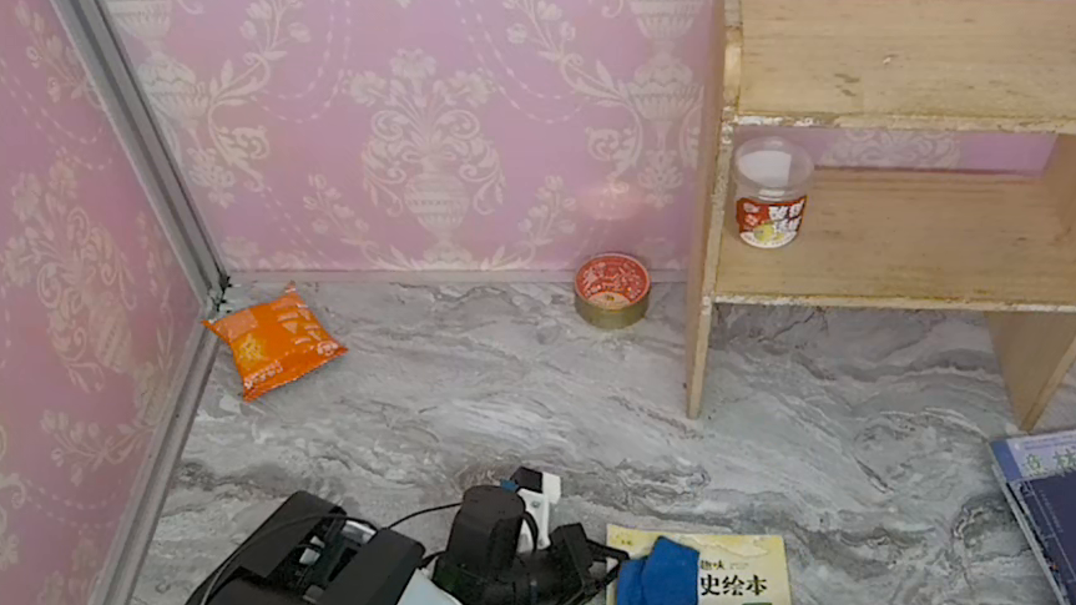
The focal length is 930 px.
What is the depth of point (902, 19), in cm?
85.2
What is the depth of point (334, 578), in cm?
54.8
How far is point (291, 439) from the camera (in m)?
1.075
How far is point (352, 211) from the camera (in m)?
1.196
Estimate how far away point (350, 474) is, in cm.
104.2
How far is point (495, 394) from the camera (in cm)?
111.3
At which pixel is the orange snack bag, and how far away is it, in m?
(274, 342), 1.115 m
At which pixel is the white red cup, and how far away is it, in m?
(772, 174), 0.949 m
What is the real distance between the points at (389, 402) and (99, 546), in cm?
34.7
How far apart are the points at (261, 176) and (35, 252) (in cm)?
30.7
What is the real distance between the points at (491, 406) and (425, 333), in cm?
14.7
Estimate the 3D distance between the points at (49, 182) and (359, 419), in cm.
40.1
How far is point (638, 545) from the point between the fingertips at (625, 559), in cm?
2.0
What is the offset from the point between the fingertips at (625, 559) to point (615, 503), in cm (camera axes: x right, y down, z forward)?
-1.0, -5.0, 5.4
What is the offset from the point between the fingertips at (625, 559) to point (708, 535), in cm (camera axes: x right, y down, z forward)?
8.9, -1.9, 2.7
